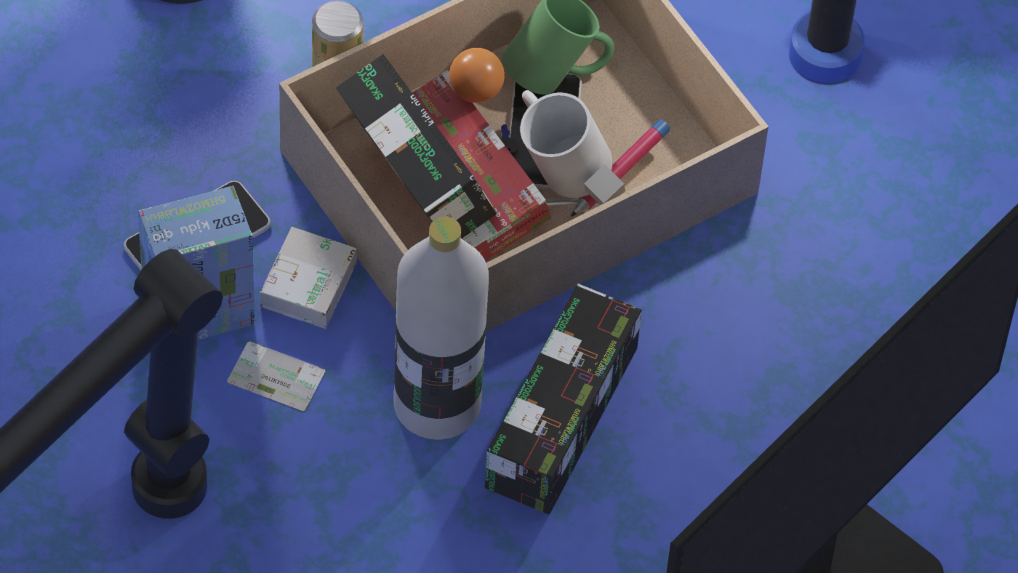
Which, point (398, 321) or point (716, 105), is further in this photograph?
point (716, 105)

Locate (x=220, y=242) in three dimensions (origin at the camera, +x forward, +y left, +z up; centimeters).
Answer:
(421.1, 28.3, 4.3)

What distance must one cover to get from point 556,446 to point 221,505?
33.8 cm

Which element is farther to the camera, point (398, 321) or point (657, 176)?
point (657, 176)

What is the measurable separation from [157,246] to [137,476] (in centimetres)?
22.7

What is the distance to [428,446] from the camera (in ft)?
14.052

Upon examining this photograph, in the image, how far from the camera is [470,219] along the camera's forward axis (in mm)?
4348

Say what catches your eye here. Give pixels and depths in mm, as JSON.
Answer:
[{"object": "card", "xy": [276, 376], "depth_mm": 4321}, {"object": "marker", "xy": [629, 159], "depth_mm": 4426}]

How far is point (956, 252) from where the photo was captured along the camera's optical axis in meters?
4.434

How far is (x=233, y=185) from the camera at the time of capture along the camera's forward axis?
443.6 cm

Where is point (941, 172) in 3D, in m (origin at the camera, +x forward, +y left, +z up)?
(4.489, -0.452, 0.119)

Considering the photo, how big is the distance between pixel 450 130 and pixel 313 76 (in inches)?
6.09

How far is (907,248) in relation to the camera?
4435 mm

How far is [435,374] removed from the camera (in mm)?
4186

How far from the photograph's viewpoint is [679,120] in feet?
14.793

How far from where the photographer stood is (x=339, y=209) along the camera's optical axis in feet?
14.375

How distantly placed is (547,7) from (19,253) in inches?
23.57
